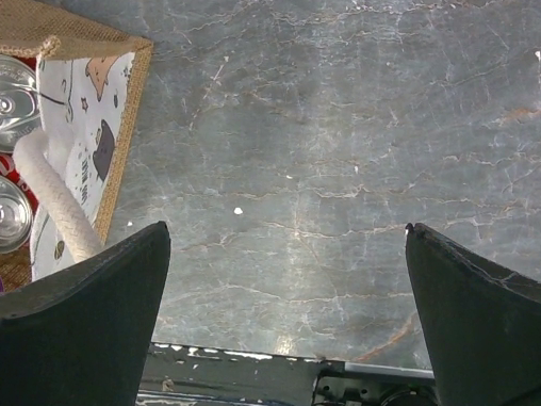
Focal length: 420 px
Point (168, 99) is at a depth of 13.5 in.
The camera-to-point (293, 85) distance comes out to 13.4 in.
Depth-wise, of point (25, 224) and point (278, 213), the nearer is point (25, 224).
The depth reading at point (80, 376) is 3.6 in.
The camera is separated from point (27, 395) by 3.0 in.
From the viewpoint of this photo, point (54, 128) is 8.2 in away.
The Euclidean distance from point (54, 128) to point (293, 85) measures 7.5 in.
